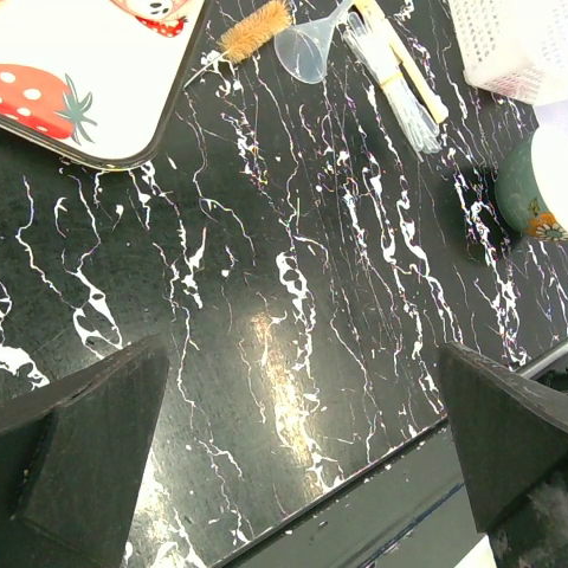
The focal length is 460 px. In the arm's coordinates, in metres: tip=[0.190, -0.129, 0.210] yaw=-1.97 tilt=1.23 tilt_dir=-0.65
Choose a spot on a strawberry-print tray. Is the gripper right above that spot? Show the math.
Strawberry-print tray: at (78, 76)
Spot straight below the gripper: (135, 384)
Error right in the picture ≈ -0.065 m
Error up in the picture ≈ 0.213 m
Picture right, in the arm's axes = (cos(yaw), sin(yaw)) = (cos(-1.97), sin(-1.97)) = (-0.389, -0.921)
Picture up, in the arm's axes = (-sin(yaw), cos(yaw)) = (0.921, -0.389)
Move = error right · picture right + error up · picture up = -0.065 · (-0.389, -0.921) + 0.213 · (0.921, -0.389) = (0.221, -0.023) m
New position = tip + move = (0.190, -0.129) + (0.221, -0.023) = (0.411, -0.152) m
Length of the move = √(0.221² + (-0.023)²) = 0.222 m
Lined up (within 0.02 m)? 0.222 ≥ 0.02, so no
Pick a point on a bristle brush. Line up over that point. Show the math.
Bristle brush: at (252, 32)
Spot straight below the gripper: (135, 384)
Error right in the picture ≈ 0.062 m
Error up in the picture ≈ 0.312 m
Picture right, in the arm's axes = (cos(yaw), sin(yaw)) = (cos(-1.97), sin(-1.97)) = (-0.389, -0.921)
Picture up, in the arm's axes = (-sin(yaw), cos(yaw)) = (0.921, -0.389)
Move = error right · picture right + error up · picture up = 0.062 · (-0.389, -0.921) + 0.312 · (0.921, -0.389) = (0.263, -0.178) m
New position = tip + move = (0.190, -0.129) + (0.263, -0.178) = (0.453, -0.307) m
Length of the move = √(0.263² + (-0.178)²) = 0.318 m
Already lined up (within 0.02 m)? 0.318 ≥ 0.02, so no
